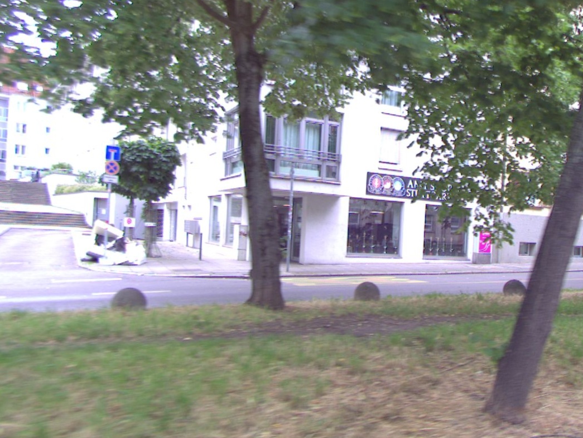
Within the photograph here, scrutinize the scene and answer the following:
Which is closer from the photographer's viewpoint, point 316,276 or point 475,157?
point 475,157

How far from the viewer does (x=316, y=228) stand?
64.2 feet

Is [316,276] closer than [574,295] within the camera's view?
No

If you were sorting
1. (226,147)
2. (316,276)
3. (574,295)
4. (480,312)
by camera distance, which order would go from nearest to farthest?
(480,312)
(574,295)
(316,276)
(226,147)

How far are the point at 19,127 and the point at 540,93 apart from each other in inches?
3597

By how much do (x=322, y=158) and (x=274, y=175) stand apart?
74.1 inches

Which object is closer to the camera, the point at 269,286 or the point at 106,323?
the point at 106,323

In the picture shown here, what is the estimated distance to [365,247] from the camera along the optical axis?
20.4 m

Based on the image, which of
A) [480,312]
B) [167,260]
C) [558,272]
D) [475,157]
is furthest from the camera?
[167,260]

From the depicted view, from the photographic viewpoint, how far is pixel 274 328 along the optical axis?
6540 mm

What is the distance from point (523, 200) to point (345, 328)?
5.27 metres

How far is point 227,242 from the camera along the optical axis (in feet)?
73.8

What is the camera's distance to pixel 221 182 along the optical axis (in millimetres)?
19919

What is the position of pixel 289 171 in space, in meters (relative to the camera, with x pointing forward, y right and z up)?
(16.98, -0.02, 1.37)

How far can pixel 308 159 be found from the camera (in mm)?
18861

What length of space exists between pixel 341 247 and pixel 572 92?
16.5 meters

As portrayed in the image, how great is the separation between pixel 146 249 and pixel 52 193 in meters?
34.0

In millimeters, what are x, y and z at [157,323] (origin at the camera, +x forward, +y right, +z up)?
(6603, -1509, -1163)

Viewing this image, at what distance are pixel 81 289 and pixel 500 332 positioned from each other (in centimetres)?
878

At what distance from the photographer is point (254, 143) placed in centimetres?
852

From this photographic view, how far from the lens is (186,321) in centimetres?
662

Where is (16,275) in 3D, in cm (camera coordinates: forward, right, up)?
(1455, -657, -135)

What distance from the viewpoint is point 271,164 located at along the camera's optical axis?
59.4 feet
